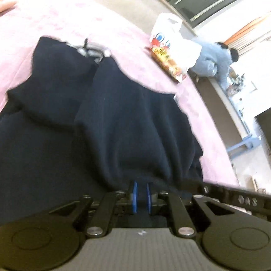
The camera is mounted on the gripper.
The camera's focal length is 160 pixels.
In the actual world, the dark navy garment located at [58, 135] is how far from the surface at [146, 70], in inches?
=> 18.1 in.
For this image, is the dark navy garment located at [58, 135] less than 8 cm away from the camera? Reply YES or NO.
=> NO.
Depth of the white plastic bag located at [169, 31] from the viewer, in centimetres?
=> 86.2 cm.
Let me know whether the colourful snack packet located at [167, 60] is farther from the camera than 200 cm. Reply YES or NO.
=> NO.
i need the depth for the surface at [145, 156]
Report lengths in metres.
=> 0.237 m.
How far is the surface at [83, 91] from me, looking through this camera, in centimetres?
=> 26.2 cm.
